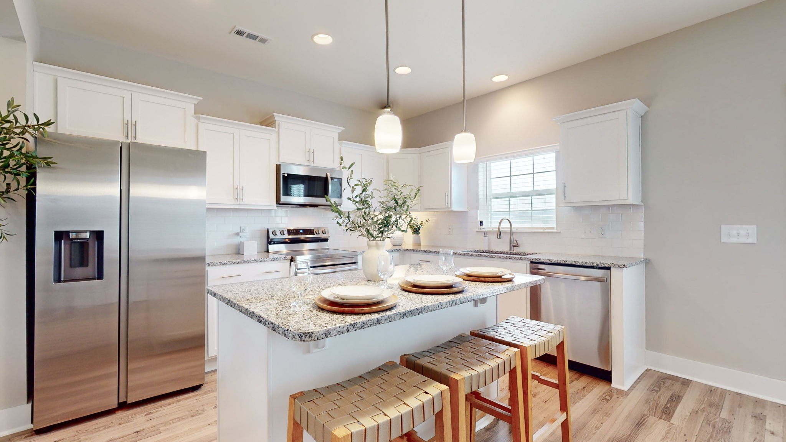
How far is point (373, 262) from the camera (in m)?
1.79
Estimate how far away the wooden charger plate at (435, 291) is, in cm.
158.5
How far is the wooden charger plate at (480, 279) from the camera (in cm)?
187.6
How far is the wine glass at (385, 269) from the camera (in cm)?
166.7
